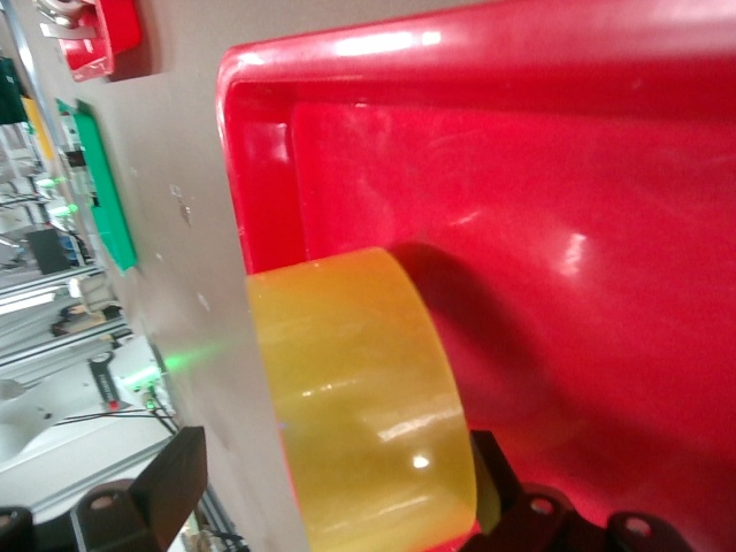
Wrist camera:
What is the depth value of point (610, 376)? Roughly 0.124 m.
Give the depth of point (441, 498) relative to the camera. Maybe 0.120 m.
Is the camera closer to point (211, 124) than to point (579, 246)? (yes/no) no
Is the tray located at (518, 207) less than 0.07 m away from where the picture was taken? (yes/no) no
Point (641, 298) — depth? It's about 0.110 m away.
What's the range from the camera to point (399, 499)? About 0.117 m from the camera.
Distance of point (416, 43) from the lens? Looks like 0.108 m.
